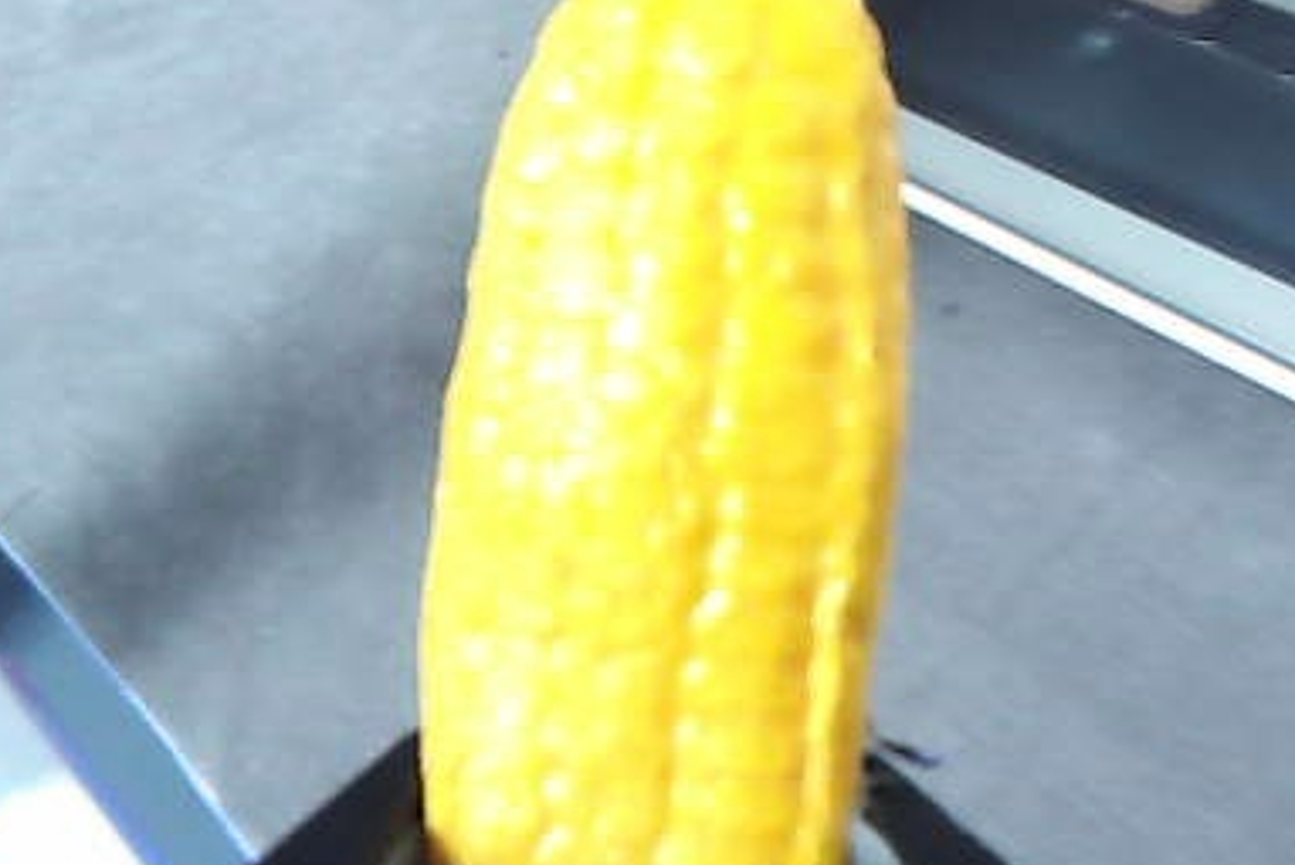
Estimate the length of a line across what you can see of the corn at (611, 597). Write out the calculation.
Actual size ≈ 3.2 cm
Edge pixels: (423, 588), (880, 612)
Size in pixels = √((880 − 423)² + (612 − 588)²) = 458 px
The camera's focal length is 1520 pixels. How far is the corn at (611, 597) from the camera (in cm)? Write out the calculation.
Distance = focal length × actual size / size in pixels = 1520 × 3.2 / 458 = 10.6 cm
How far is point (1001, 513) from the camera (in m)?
0.42
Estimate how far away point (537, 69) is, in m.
0.11
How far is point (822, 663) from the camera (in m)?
0.10
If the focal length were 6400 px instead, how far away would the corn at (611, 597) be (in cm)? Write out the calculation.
Distance = focal length × actual size / size in pixels = 6400 × 3.2 / 458 = 44.7 cm
